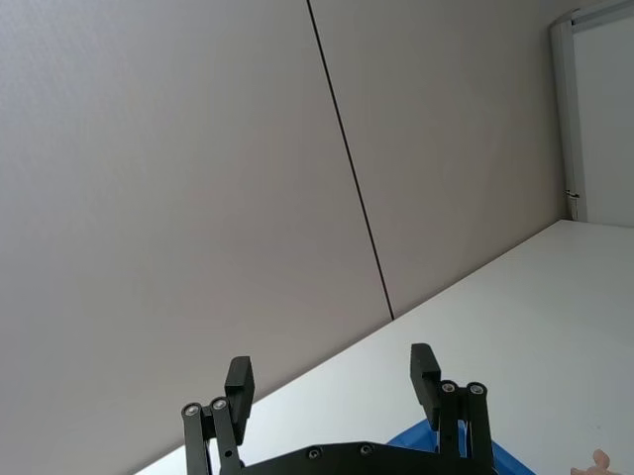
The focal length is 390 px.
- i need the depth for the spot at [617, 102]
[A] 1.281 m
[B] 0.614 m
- [B]
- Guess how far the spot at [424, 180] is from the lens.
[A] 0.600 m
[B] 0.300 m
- [A]
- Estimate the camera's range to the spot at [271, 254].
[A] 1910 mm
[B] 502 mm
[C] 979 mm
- [B]
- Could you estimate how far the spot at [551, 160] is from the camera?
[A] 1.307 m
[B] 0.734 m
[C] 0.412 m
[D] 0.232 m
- [B]
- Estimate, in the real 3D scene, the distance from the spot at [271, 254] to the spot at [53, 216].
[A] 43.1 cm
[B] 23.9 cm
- [B]
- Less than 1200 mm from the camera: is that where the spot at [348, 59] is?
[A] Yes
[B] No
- [A]
